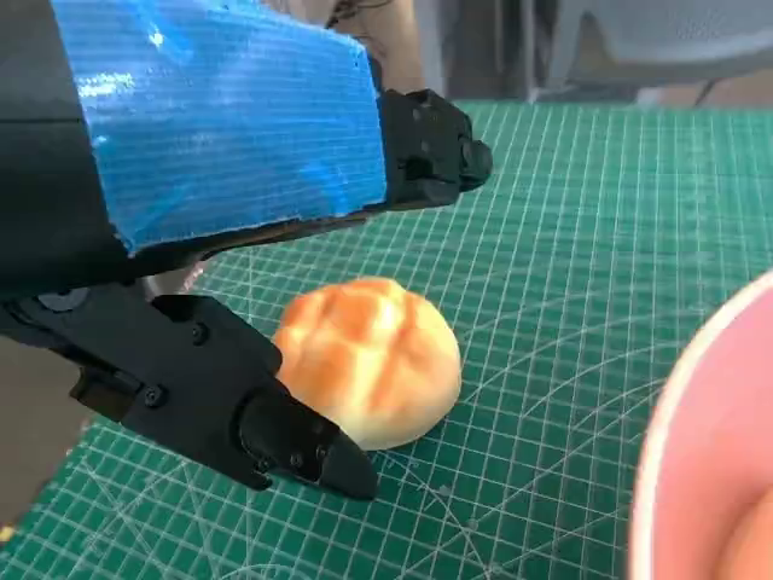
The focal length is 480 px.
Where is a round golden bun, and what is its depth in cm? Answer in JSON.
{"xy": [368, 351], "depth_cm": 16.9}
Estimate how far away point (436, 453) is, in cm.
19.4
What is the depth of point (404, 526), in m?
0.179
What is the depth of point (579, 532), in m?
0.167
